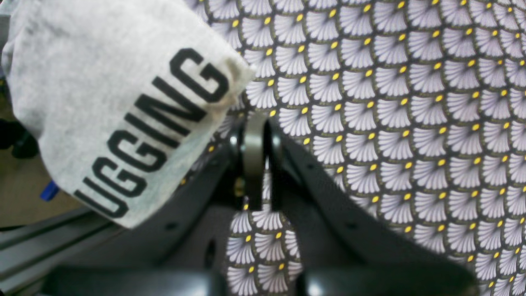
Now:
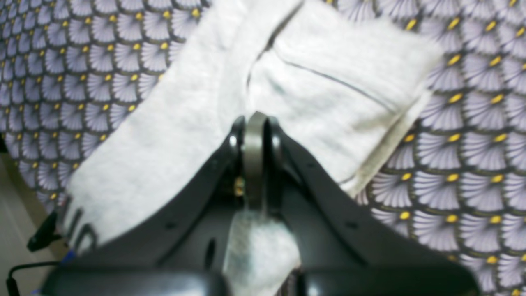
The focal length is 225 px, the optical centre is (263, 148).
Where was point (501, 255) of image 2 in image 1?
[447, 92]
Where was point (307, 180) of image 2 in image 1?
on the gripper
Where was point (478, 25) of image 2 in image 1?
out of view
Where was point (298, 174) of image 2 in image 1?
on the gripper
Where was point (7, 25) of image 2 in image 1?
out of view
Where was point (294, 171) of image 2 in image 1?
on the gripper
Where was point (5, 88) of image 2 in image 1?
out of view
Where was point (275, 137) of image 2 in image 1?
on the gripper
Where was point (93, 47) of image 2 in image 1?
out of view
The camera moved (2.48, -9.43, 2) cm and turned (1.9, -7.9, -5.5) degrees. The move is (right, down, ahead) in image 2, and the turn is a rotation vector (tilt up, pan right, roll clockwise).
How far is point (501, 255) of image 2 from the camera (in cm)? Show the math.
In image 1: (447, 92)
Lens distortion: too large to triangulate
Estimated depth ≈ 14.3 cm
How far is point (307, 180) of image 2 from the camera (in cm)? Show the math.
In image 1: it moves with the camera, so can't triangulate
Estimated depth ≈ 7.7 cm
